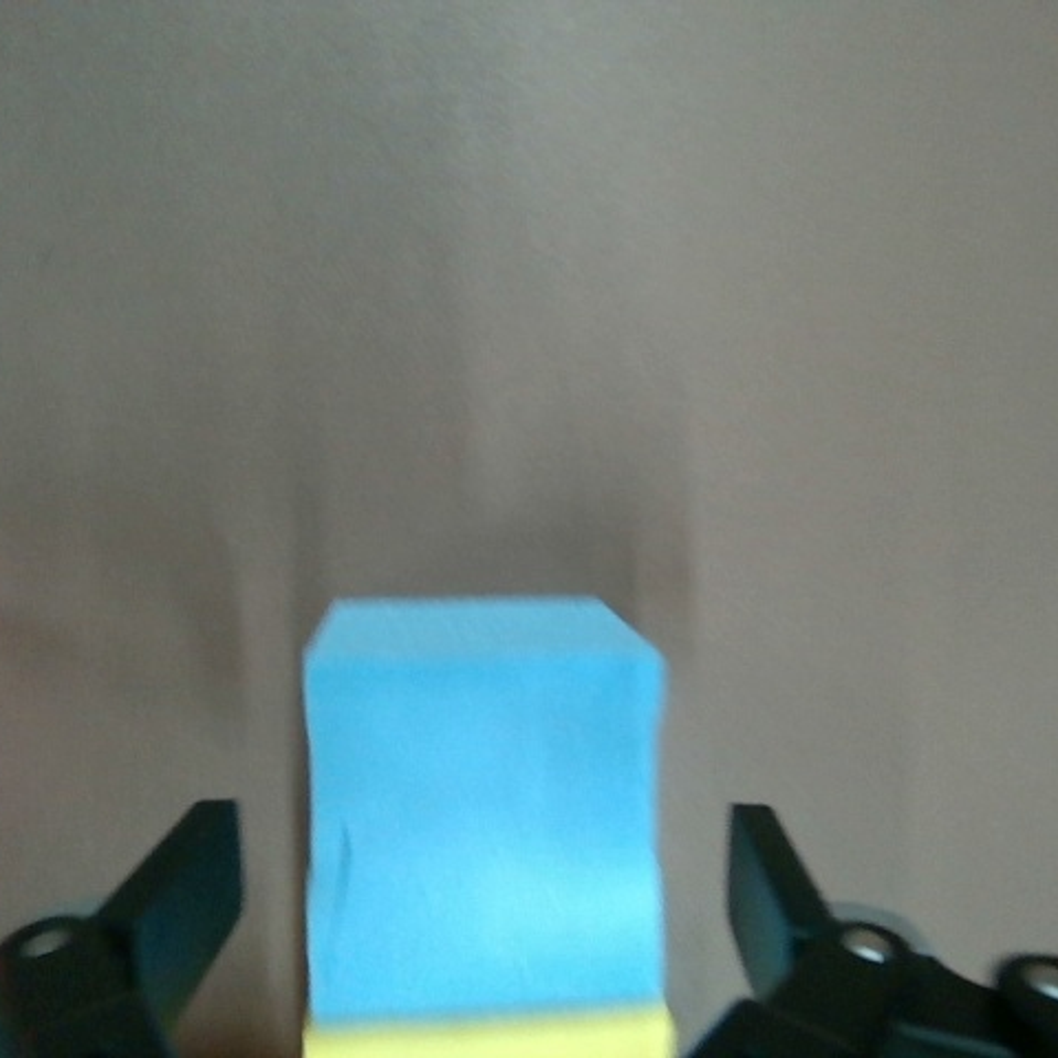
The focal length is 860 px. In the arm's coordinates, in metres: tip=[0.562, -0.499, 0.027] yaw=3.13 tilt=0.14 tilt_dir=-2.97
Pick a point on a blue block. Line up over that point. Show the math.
Blue block: at (483, 805)
Going straight down, the gripper lands at: (484, 861)
Error right in the image ≈ -0.002 m
Error up in the image ≈ 0.022 m
Image right, in the arm's axes = (cos(yaw), sin(yaw)) = (cos(3.13), sin(3.13)) = (-1.000, 0.012)
Image up, in the arm's axes = (-sin(yaw), cos(yaw)) = (-0.012, -1.000)
Move = error right * image right + error up * image up = -0.002 * (-1.000, 0.012) + 0.022 * (-0.012, -1.000) = (0.002, -0.022) m
New position = tip + move = (0.562, -0.499) + (0.002, -0.022) = (0.564, -0.521) m
Length of the move = sqrt(0.002^2 + (-0.022)^2) = 0.022 m
Lined up to begin with (within 0.02 m)? 0.022 >= 0.02, so no
